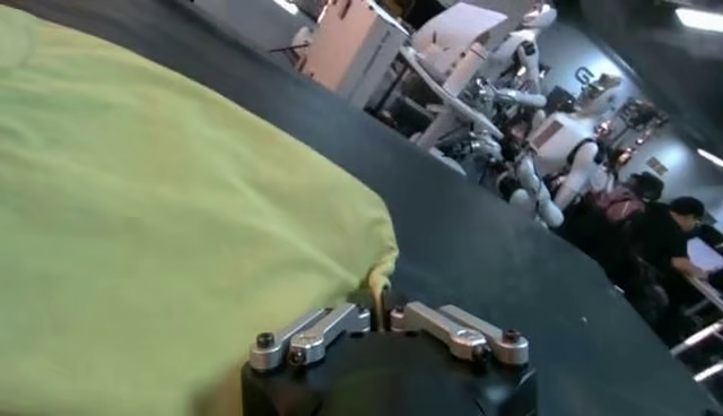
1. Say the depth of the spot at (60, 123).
219 millimeters
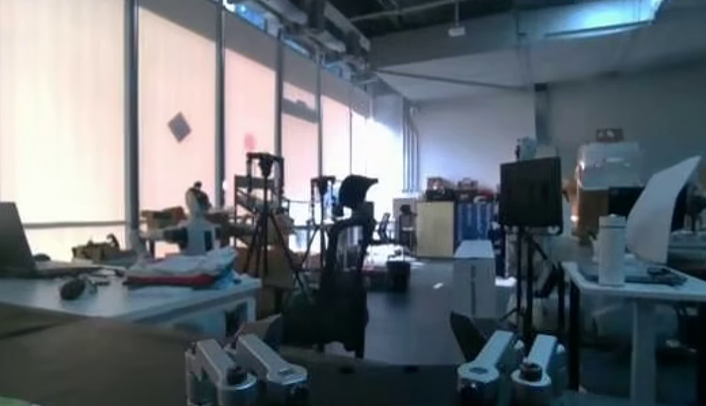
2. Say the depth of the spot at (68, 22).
4110 millimeters
